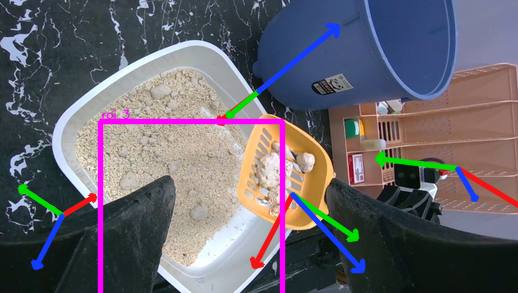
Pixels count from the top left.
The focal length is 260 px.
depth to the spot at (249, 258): 0.452 m
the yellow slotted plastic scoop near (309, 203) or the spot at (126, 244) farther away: the yellow slotted plastic scoop near (309, 203)
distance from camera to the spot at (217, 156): 0.474 m
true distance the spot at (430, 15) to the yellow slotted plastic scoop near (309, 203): 0.392 m
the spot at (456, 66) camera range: 0.680 m
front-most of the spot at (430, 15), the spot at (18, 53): the spot at (18, 53)
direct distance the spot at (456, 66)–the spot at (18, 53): 0.908 m
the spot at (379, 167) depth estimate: 0.616 m
